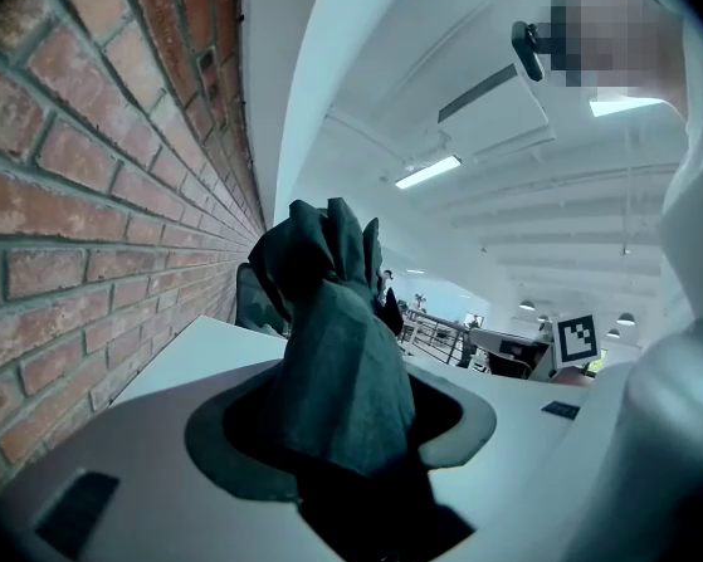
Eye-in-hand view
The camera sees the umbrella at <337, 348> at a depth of 0.070 metres.
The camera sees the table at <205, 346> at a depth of 0.525 metres.
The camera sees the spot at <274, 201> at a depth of 0.987 metres.
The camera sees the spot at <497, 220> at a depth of 3.271 metres.
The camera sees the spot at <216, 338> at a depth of 0.607 metres.
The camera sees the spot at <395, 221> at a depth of 3.762 metres.
